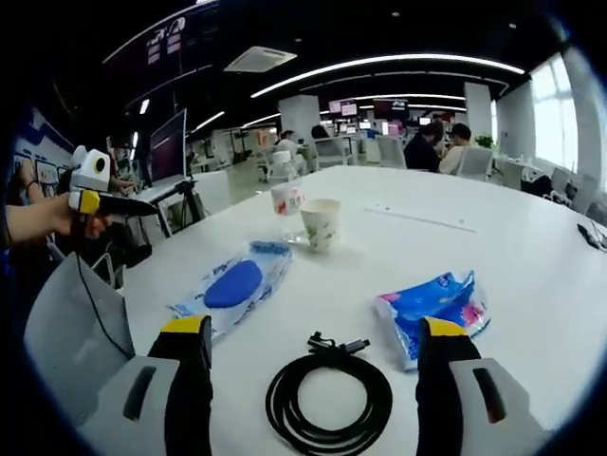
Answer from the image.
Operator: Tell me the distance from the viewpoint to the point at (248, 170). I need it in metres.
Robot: About 4.669 metres
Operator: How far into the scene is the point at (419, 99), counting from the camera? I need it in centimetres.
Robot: About 420.9 centimetres
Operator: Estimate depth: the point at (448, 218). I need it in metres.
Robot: About 0.404 metres
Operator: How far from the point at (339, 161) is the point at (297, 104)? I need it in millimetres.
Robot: About 3098 millimetres
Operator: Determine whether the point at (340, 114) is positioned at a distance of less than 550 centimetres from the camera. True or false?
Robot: True
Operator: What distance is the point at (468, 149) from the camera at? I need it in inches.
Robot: About 51.4 inches
